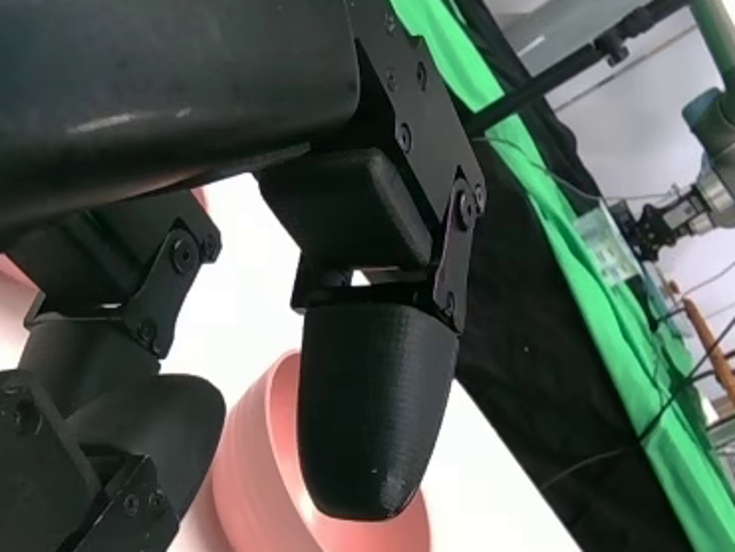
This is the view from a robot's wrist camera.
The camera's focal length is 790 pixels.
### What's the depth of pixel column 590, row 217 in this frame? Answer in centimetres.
112.5

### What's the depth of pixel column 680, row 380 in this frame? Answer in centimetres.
130.0

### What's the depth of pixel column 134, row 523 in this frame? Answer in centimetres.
10.0

